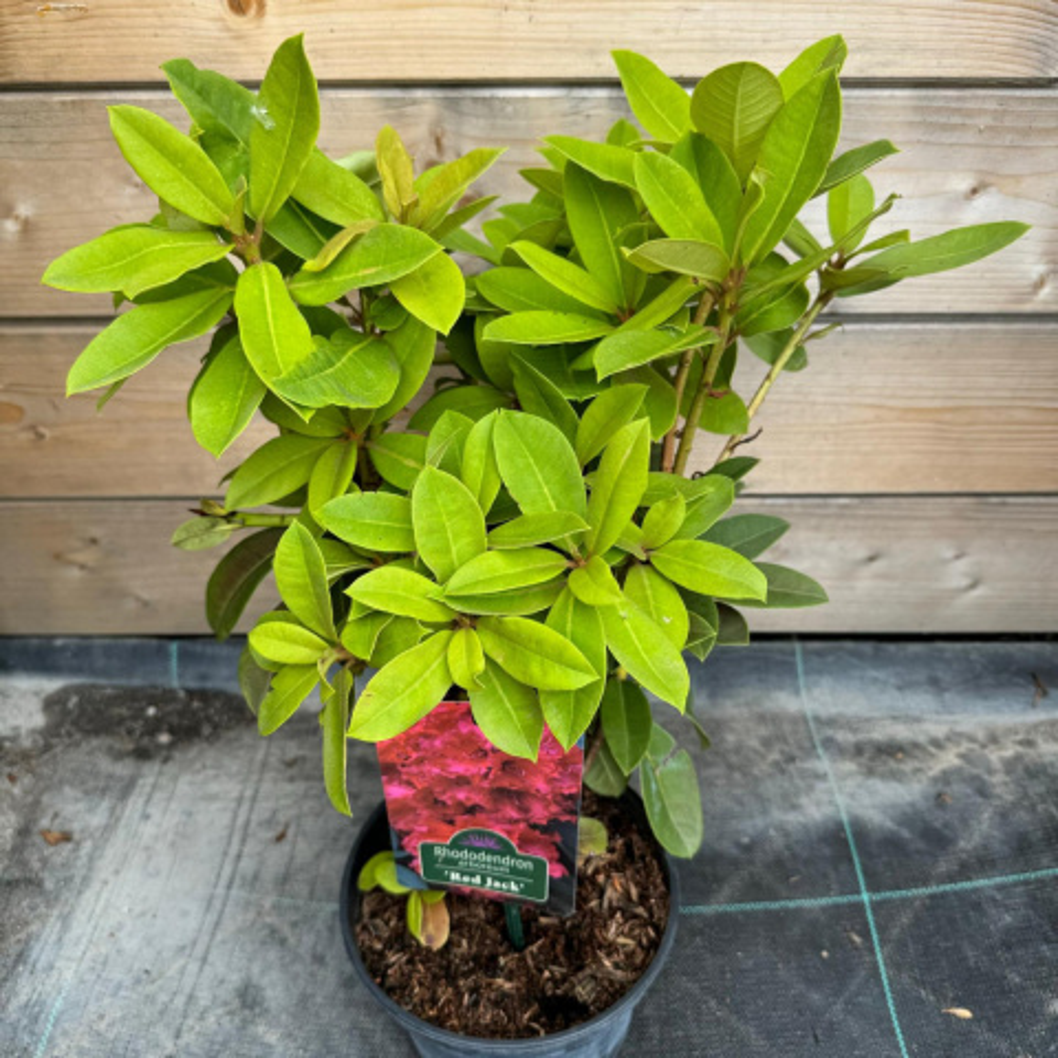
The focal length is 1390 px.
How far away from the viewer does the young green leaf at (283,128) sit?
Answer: about 28.5 inches
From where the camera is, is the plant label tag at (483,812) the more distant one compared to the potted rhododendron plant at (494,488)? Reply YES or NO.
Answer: YES
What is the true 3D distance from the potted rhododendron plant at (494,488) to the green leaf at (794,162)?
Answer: about 9.3 inches
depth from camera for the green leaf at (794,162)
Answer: about 28.6 inches
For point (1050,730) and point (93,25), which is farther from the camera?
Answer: point (1050,730)
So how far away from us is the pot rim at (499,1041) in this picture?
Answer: about 37.3 inches
